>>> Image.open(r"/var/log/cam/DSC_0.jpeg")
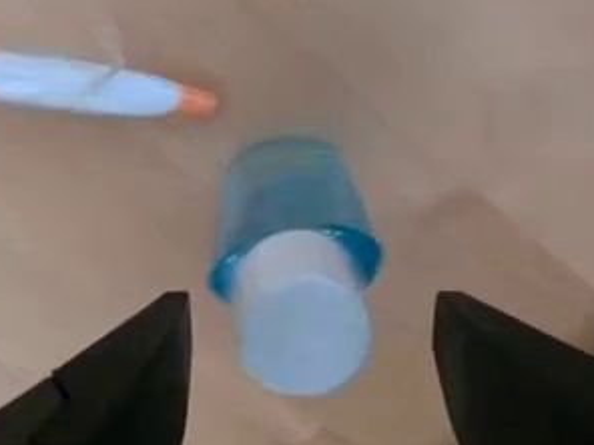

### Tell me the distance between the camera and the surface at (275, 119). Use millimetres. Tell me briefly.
Roughly 183mm from the viewpoint.

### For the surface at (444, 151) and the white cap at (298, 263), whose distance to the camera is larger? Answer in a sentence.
I think the surface at (444, 151).

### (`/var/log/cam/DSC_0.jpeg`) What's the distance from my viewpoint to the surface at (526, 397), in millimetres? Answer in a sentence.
Its depth is about 80mm.

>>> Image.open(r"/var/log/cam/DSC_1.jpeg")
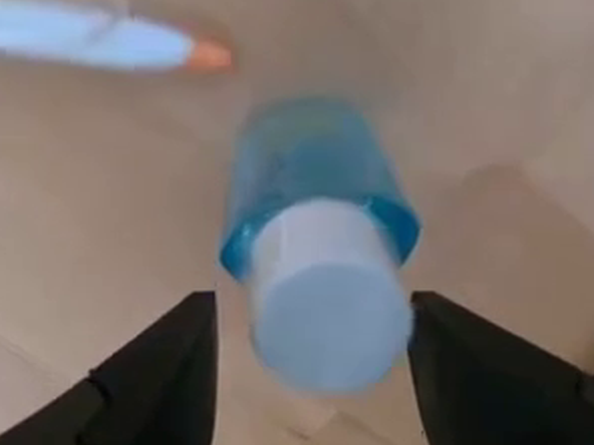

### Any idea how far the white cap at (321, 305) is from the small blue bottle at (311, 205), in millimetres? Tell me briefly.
Around 20mm.

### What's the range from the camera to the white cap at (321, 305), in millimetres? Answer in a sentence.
That's 94mm.

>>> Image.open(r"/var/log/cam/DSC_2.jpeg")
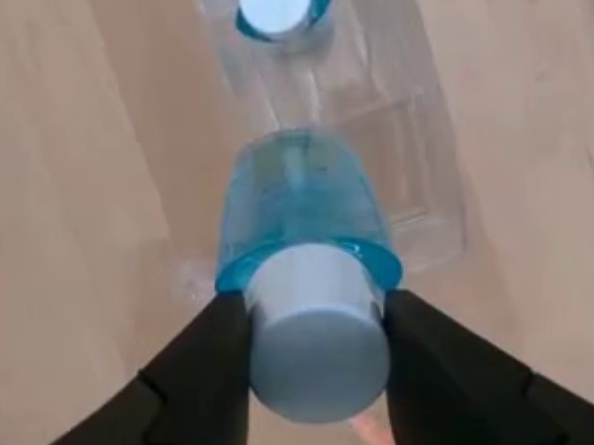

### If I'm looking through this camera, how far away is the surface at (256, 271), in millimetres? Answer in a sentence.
It's about 109mm away.

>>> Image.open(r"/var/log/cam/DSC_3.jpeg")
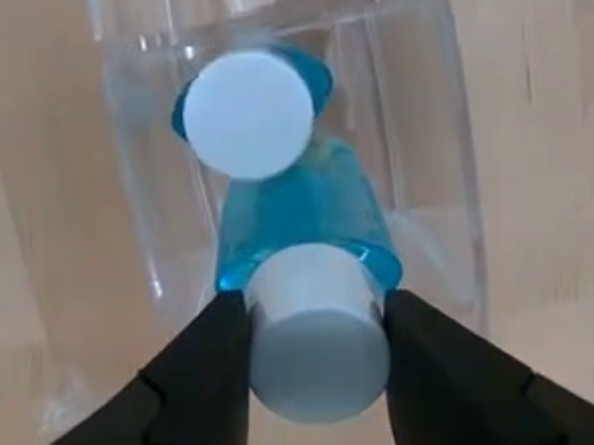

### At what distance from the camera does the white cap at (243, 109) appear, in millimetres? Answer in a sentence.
It's 110mm away.

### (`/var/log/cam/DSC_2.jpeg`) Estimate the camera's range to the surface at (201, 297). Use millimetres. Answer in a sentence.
It's 318mm away.

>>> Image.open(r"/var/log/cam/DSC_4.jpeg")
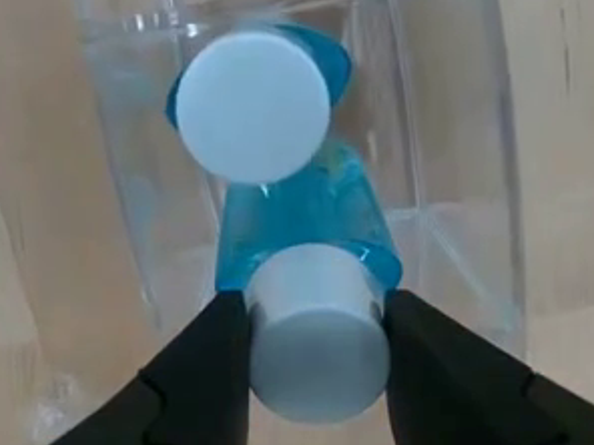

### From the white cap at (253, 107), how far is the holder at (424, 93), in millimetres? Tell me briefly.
Somewhere around 105mm.

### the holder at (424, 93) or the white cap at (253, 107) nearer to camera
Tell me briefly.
The white cap, I think.

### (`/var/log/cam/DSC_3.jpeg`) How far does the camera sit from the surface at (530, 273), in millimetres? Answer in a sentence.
The camera is 224mm from the surface at (530, 273).

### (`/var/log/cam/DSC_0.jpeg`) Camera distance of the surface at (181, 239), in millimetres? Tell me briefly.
Roughly 197mm.

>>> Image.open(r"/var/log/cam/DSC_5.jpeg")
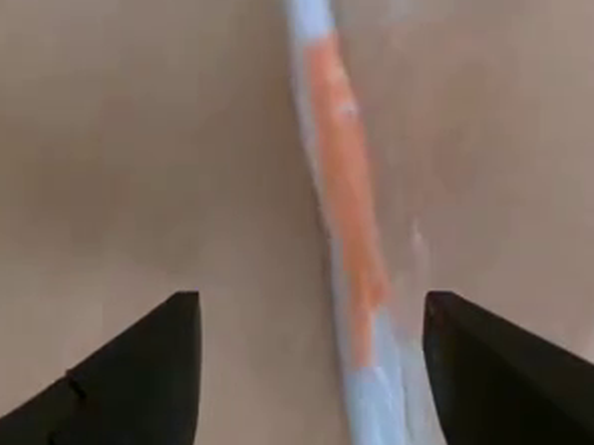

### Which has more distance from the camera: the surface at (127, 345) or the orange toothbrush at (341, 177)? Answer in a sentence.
The orange toothbrush at (341, 177) is further.

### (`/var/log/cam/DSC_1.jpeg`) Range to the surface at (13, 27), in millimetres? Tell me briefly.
About 150mm.

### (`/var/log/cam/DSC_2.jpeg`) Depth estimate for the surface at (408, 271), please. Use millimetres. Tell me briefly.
309mm, roughly.

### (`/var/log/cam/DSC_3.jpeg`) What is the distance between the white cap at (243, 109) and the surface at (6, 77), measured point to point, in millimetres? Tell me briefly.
Somewhere around 123mm.

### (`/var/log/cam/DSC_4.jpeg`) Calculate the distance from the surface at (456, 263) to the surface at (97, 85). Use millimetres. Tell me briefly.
~120mm

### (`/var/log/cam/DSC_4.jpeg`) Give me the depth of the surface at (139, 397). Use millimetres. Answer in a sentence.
The camera is 67mm from the surface at (139, 397).

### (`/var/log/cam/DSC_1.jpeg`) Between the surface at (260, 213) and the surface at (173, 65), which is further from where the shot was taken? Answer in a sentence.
That would be the surface at (173, 65).

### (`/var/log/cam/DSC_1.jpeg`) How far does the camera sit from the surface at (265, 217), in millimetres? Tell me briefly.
Close to 117mm.

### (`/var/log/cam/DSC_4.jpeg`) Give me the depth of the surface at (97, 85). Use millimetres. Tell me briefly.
Maybe 184mm.

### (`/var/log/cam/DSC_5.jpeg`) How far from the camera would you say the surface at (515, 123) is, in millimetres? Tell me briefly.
About 121mm.

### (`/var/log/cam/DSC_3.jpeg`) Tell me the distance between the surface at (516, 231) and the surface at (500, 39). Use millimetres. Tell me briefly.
Estimated: 63mm.

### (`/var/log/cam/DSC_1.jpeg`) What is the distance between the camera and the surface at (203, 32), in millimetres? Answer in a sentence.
I'd estimate 158mm.

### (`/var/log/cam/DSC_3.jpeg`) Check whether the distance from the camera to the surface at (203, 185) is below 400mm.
yep

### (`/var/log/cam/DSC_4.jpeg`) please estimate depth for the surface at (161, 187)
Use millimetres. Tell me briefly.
Somewhere near 194mm.

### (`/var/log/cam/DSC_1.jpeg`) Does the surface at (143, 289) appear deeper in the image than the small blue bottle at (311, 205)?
yep

